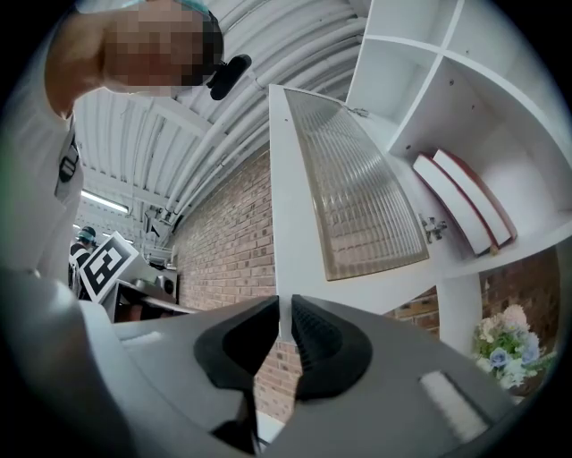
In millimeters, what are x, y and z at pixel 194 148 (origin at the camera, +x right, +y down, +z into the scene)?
(-1187, -1024, 1402)

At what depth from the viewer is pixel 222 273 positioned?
1.008m

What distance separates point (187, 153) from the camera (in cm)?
144.4

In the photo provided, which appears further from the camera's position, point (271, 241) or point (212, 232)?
point (212, 232)

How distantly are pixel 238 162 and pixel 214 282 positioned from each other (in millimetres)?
1238

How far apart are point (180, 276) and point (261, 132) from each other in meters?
2.277

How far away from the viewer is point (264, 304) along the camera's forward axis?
0.296ft

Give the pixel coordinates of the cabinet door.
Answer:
[357,207]

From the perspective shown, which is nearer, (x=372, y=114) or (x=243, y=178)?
(x=372, y=114)

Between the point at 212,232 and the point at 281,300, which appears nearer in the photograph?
the point at 281,300

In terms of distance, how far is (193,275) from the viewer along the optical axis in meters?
1.392

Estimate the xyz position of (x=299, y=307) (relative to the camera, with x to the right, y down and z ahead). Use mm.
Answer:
(10, 60, 91)

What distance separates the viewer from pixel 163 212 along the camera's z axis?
2024 millimetres

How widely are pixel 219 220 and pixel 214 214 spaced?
0.188 metres

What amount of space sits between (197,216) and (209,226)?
0.675 m

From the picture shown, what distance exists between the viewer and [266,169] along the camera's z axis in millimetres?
1014

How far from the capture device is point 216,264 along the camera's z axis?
3.589 feet

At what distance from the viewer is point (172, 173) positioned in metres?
1.673
